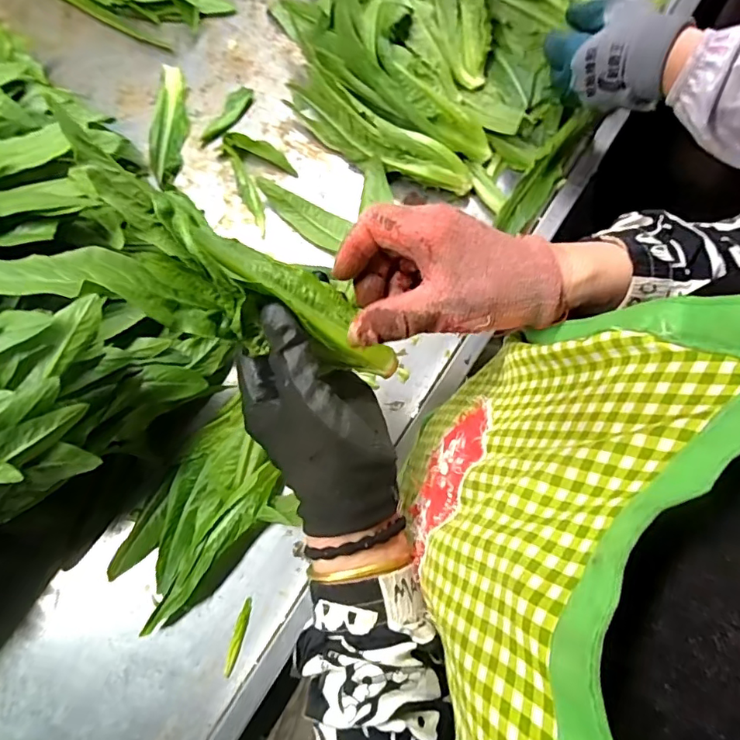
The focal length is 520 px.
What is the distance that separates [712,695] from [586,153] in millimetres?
555

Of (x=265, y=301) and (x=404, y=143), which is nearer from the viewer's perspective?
(x=265, y=301)

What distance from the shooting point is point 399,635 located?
273 mm

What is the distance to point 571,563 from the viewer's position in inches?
6.85

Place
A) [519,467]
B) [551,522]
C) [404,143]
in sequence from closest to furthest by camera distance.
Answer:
[551,522] < [519,467] < [404,143]

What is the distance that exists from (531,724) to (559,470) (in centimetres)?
9.1

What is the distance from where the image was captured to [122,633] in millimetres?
461

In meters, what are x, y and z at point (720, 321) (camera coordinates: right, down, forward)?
(0.130, -0.018, 0.192)

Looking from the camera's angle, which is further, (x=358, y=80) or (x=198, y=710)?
(x=358, y=80)

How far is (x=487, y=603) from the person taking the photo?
0.199 metres

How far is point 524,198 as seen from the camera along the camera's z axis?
0.524 metres

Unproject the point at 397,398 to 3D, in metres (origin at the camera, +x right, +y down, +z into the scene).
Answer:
(0.027, 0.028, 0.506)

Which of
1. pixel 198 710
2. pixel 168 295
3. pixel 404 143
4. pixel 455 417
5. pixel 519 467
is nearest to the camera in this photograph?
pixel 519 467

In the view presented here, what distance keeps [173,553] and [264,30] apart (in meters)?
0.555

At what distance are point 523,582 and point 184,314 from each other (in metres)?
0.210

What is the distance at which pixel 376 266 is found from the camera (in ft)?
1.110

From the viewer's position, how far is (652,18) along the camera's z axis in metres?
0.423

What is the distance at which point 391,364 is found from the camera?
32.9 cm

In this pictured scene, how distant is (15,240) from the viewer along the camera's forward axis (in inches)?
12.41

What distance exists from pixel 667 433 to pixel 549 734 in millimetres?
106

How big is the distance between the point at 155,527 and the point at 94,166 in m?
0.328

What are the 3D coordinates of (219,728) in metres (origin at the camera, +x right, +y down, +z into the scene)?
(-0.125, 0.298, 0.428)
